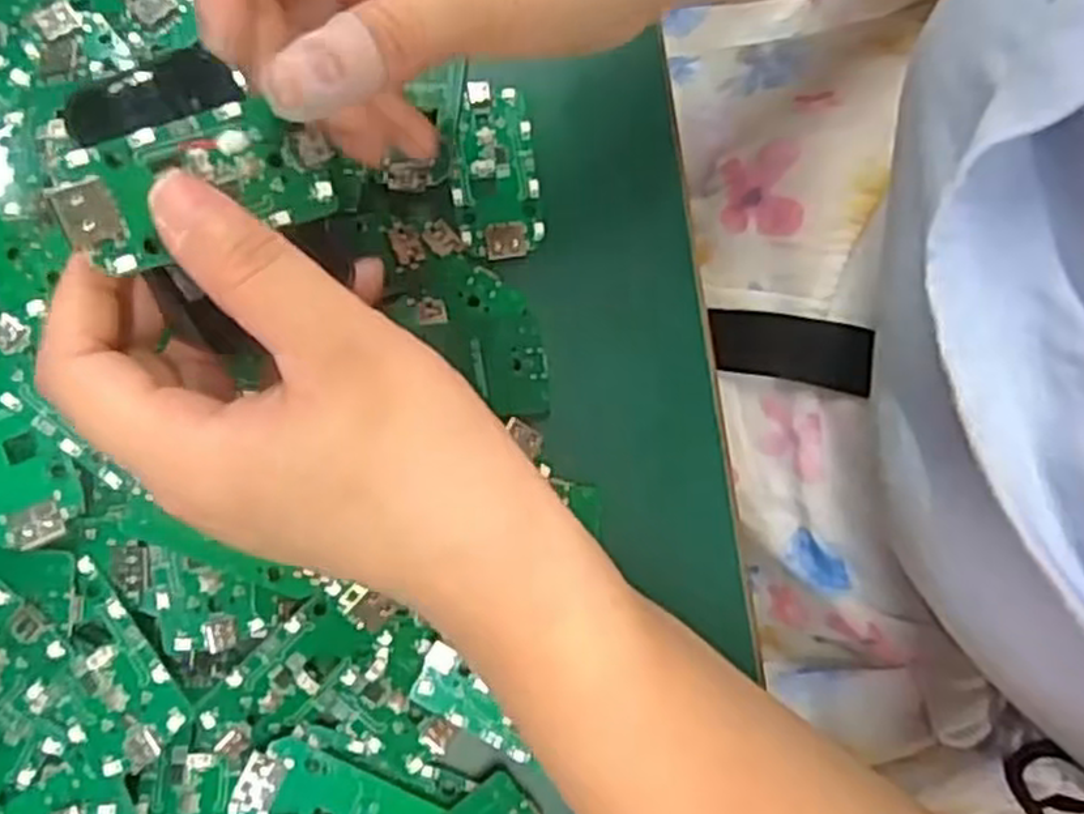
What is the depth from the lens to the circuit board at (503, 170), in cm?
32.6
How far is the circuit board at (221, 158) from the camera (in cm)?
21.2
